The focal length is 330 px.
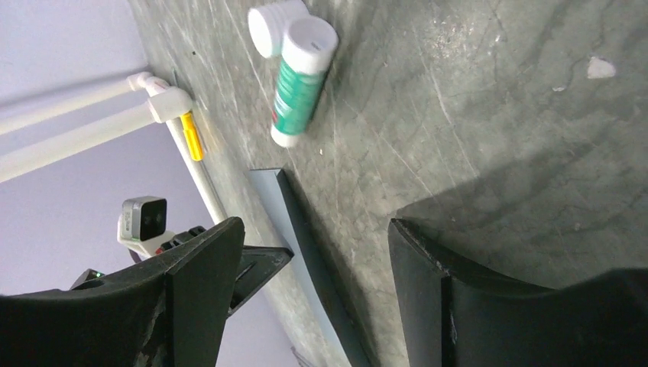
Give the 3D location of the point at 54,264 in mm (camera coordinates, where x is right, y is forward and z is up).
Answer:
(-624, 743, -186)

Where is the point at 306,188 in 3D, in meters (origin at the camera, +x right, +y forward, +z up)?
(-0.017, 0.234, -0.005)

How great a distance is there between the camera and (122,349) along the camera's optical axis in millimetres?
63

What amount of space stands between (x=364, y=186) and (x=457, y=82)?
78mm

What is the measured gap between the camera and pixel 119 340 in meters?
0.062

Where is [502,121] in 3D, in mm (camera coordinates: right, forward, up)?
(46, 87, 16)

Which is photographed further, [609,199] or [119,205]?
[119,205]

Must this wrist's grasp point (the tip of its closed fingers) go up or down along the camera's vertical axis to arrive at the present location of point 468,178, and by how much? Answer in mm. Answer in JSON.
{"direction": "up", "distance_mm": 20}

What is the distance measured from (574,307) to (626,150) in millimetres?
45

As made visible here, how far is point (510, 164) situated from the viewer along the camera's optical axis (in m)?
0.091

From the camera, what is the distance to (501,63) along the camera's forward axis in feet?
0.264

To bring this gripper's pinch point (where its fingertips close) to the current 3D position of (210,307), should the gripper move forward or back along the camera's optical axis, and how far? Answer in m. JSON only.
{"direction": "back", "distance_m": 0.042}

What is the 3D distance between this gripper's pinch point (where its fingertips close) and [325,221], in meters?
0.082

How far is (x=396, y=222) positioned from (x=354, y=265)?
0.096m

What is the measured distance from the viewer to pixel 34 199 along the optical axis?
2.531 ft

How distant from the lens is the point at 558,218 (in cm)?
8.6

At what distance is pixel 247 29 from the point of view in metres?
0.197

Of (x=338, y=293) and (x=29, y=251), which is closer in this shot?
(x=338, y=293)

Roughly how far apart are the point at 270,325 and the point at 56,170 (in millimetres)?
650

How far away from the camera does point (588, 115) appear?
0.229 feet

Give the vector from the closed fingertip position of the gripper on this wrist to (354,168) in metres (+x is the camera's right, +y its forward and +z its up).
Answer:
(0.018, 0.015, 0.025)

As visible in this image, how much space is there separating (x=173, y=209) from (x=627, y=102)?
918 mm

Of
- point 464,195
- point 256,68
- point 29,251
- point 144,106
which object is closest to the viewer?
point 464,195

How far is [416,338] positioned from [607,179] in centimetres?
6.9

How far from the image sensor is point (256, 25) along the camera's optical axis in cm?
13.9

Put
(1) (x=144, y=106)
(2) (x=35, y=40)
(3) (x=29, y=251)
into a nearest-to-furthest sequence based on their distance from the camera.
(1) (x=144, y=106)
(2) (x=35, y=40)
(3) (x=29, y=251)

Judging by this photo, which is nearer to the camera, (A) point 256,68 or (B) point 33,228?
(A) point 256,68
